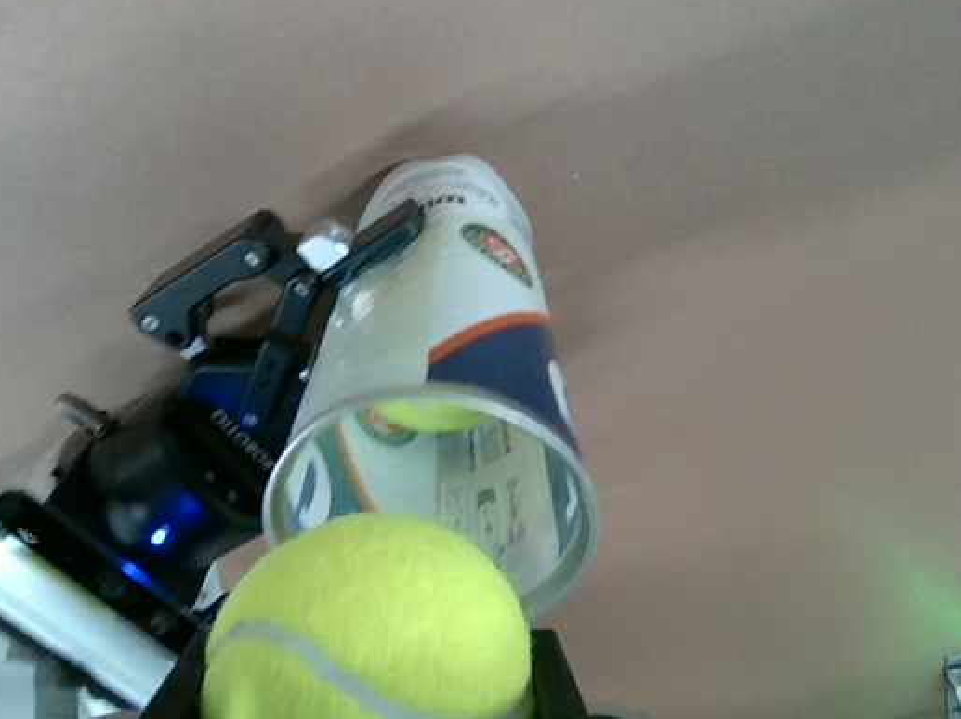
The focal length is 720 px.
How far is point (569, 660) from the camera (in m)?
0.536
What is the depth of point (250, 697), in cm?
12.1
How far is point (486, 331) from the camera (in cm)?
18.2
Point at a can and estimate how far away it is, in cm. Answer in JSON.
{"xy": [445, 327], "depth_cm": 18.2}
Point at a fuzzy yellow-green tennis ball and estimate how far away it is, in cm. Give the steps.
Position in the image: (367, 705)
Edges: (205, 676), (528, 676)
Size in pixels = 528 − 205 = 323 px
Physical size ≈ 5.8 cm
Depth = focal length × physical size ÷ size in pixels = 720 × 5.8 ÷ 323 = 12.9 cm
